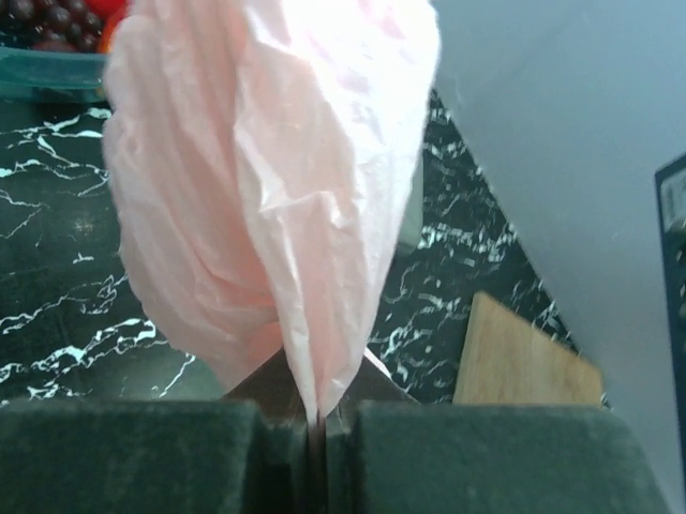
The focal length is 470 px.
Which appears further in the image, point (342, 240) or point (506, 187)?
point (506, 187)

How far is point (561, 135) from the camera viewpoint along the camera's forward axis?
0.624m

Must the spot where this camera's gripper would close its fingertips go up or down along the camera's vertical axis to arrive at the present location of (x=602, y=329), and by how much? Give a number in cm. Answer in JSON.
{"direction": "down", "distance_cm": 7.7}

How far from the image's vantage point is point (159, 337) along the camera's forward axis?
390mm

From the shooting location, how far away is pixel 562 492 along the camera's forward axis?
0.031 meters

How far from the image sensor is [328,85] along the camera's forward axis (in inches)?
3.56

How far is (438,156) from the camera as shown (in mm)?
693

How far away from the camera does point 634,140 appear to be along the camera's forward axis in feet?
1.832

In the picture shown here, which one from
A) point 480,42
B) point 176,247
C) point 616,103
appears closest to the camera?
point 176,247

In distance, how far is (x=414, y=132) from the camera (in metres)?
0.101

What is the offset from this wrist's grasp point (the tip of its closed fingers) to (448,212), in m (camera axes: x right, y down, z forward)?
(0.153, -0.082, 0.499)

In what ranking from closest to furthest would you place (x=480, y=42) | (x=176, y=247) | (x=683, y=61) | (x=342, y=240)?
(x=342, y=240), (x=176, y=247), (x=683, y=61), (x=480, y=42)

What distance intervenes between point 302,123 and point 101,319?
35.0 centimetres

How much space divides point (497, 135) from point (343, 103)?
2.178 ft

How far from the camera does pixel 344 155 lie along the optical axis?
9.0 centimetres

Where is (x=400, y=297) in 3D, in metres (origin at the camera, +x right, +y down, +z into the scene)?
(0.066, 0.047, 0.541)

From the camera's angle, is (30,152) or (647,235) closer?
(30,152)

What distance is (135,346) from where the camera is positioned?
378 millimetres

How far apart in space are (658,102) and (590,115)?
0.245 feet

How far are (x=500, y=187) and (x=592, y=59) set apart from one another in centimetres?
20.5

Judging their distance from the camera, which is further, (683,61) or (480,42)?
(480,42)

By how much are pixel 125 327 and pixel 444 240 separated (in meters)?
0.404

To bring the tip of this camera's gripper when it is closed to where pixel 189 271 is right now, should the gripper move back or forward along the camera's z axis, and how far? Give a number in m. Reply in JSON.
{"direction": "back", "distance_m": 0.028}

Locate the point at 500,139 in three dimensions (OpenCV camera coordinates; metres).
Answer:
(0.231, -0.173, 0.696)

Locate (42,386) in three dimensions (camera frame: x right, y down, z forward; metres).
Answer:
(-0.224, 0.096, 0.334)

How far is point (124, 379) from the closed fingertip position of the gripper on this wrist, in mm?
283

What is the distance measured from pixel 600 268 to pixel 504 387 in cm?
21.8
